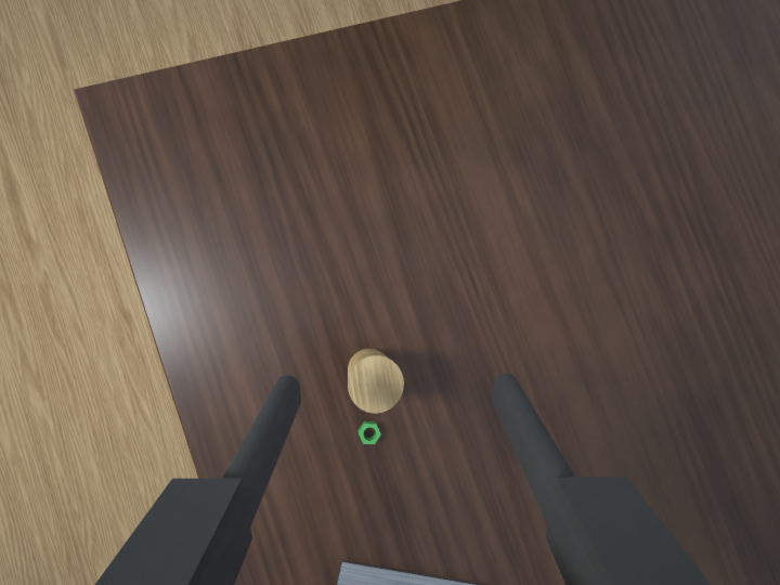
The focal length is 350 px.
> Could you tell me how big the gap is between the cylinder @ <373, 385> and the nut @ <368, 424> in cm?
Approx. 2.5 centimetres.
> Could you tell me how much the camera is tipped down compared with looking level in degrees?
Approx. 81 deg.
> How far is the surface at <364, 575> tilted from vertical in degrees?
Approx. 90 deg.
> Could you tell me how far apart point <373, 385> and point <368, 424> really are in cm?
Approx. 8.1 centimetres.
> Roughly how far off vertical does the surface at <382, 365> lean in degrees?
Approx. 90 deg.
